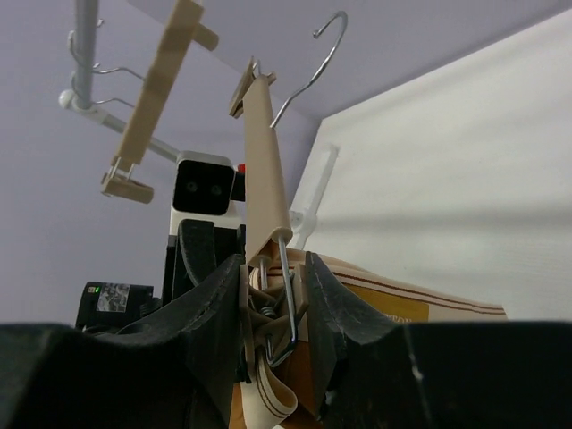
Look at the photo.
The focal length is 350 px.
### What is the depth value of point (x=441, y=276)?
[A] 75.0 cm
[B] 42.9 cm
[B]

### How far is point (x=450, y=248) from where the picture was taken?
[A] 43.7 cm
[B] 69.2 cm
[A]

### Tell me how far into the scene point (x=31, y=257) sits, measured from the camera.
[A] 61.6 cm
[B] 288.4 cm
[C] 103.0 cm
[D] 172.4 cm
[A]

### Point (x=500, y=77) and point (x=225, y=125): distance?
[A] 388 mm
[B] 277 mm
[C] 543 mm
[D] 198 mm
[C]

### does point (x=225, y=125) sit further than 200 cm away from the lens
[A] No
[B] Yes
[A]

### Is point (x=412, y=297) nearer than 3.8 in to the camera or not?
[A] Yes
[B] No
[B]

